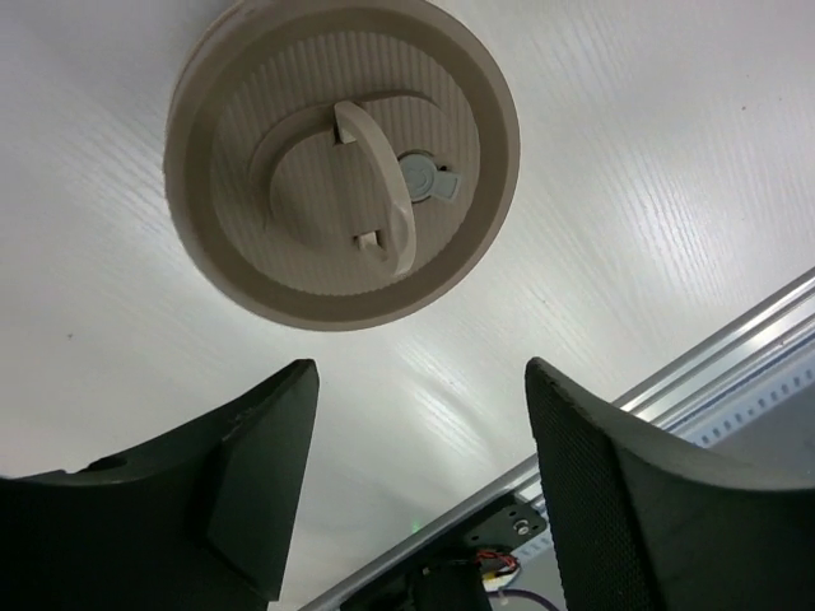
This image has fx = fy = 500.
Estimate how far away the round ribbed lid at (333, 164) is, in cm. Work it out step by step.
Actual span ≈ 11.3 cm
Edge pixels: (164, 164), (517, 164)
Span in pixels = 517 - 164 = 353 px
Depth = focal length · actual span / span in pixels = 500 · 11.3 / 353 = 16.0 cm
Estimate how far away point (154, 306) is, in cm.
23.8
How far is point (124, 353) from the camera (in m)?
0.25
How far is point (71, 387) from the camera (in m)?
0.25
